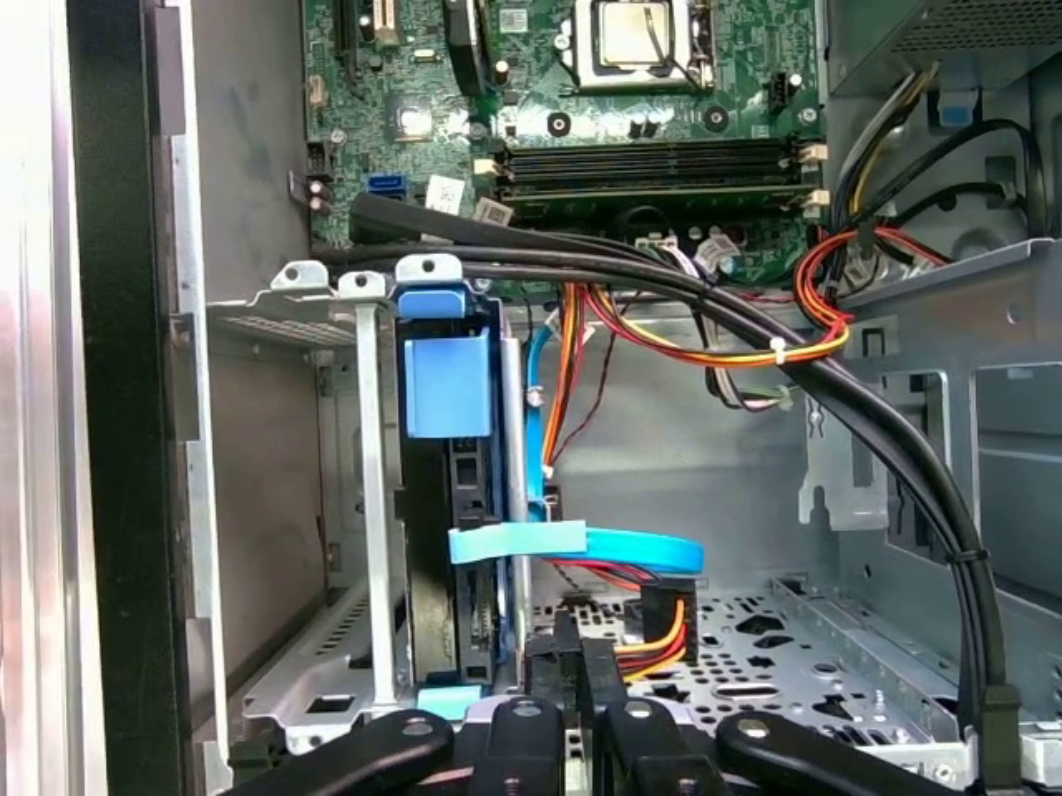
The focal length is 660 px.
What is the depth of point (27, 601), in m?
0.334
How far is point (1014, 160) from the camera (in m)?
0.318
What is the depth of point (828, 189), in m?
0.317
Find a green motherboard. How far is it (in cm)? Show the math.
Location: (389, 111)
Edge pixels: (307, 123), (819, 109)
Size in pixels = √((819 − 307)² + (123 − 109)²) = 512 px
Actual size ≈ 24.5 cm
Distance from the camera = focal length × actual size / size in pixels = 660 × 24.5 / 512 = 31.6 cm
